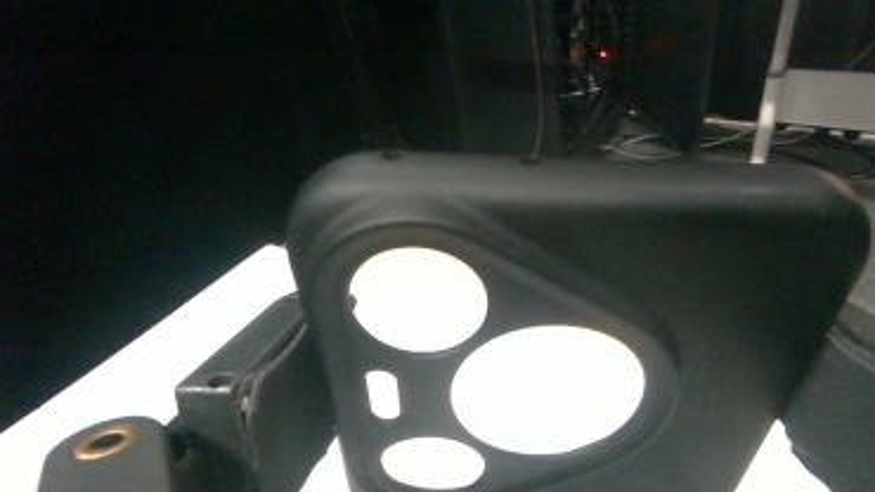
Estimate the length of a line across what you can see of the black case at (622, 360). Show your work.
True size ~ 7.4 cm
Edges: (325, 360), (809, 360)
Apparent size = 809 - 325 = 484 px
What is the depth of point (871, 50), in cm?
145.9
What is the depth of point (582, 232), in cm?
6.7
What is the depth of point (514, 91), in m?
1.435
